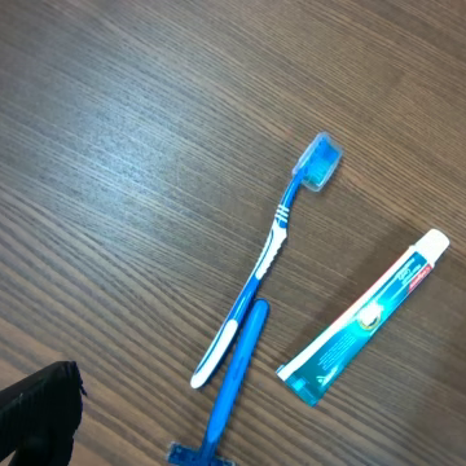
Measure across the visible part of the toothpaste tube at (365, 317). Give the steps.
Real size ≈ 14.4 cm
Edges: (293, 390), (446, 237)
Apparent size = sqrt((446 - 293)^2 + (390 - 237)^2) = 216 px
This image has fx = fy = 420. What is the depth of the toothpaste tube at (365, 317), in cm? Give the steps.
Depth = focal length * real size / apparent size = 420 * 14.4 / 216 = 28.0 cm
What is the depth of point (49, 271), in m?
0.265
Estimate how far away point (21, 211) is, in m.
0.267
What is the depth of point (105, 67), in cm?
28.5
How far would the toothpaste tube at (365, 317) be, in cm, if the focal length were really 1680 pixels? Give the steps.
Depth = focal length * real size / apparent size = 1680 * 14.4 / 216 = 112.0 cm
